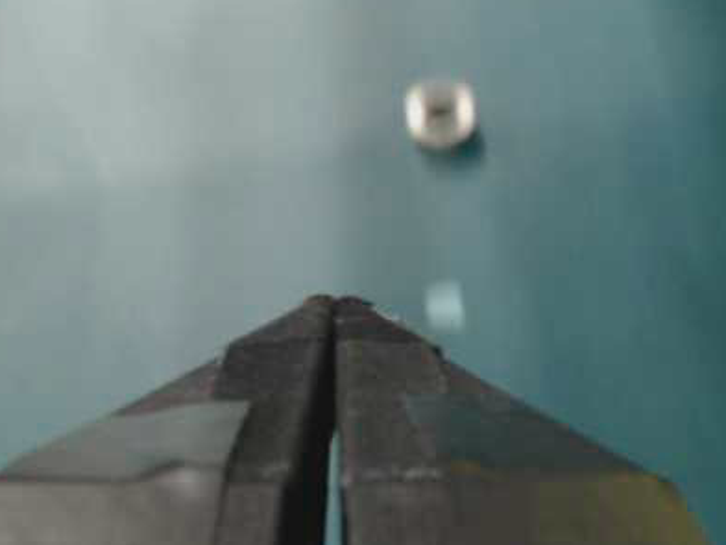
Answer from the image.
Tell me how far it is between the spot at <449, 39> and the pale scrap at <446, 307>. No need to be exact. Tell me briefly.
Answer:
Best guess: 115 millimetres.
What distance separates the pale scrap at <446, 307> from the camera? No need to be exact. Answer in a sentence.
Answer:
That's 398 millimetres.
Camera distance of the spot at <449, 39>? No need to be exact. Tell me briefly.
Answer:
Close to 455 millimetres.
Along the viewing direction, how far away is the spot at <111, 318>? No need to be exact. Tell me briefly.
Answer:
About 410 millimetres.
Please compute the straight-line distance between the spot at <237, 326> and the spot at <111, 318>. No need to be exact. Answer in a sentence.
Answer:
It comes to 44 millimetres.
